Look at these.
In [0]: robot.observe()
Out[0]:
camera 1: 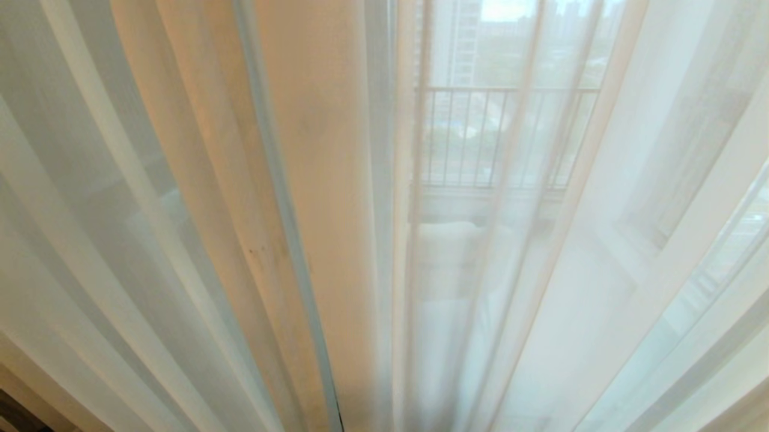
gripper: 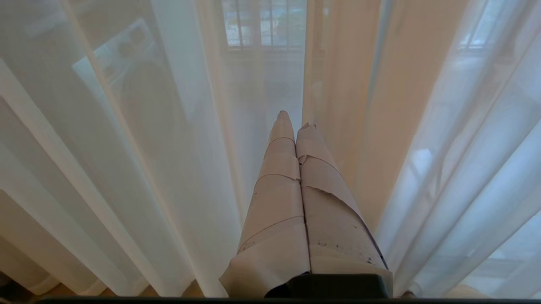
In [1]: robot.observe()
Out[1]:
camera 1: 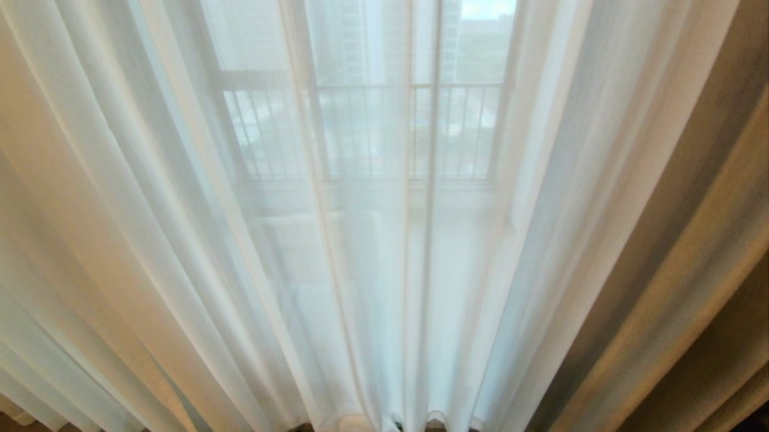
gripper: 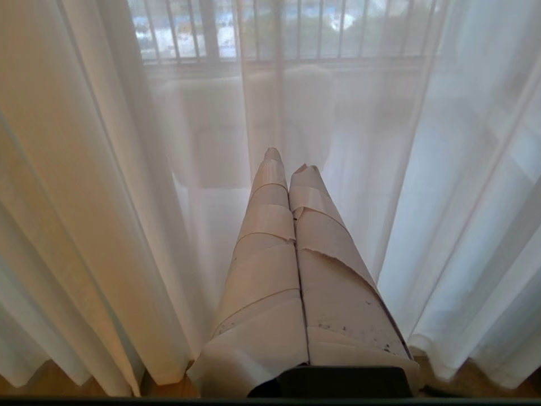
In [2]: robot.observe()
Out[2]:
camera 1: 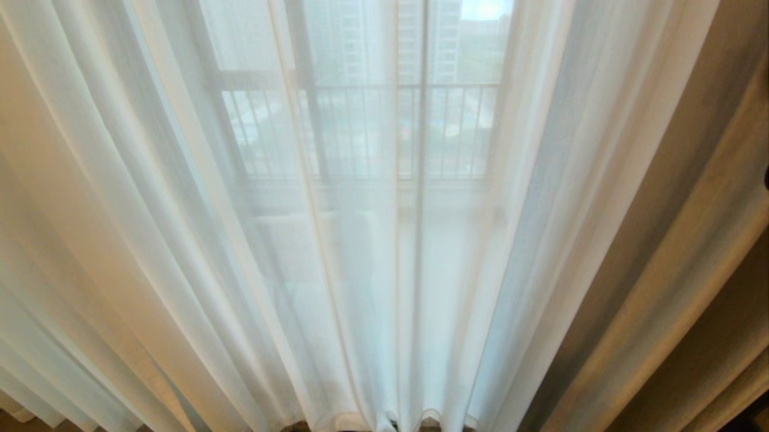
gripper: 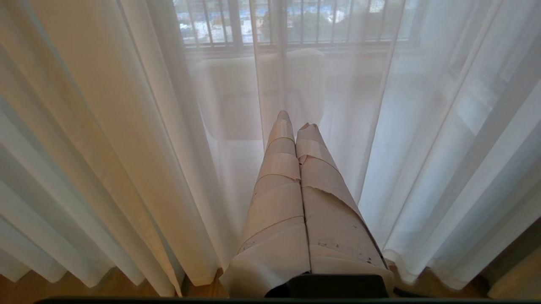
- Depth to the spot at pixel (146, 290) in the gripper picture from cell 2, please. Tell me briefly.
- 1043 mm or so.
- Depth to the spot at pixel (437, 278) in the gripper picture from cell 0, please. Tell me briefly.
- Maybe 953 mm.
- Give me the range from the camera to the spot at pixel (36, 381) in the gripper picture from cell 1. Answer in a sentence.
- I'd say 1040 mm.
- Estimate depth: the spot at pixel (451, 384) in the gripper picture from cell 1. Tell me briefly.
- Around 1078 mm.
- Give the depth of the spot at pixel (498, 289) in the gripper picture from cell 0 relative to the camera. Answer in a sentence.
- I'd say 926 mm.
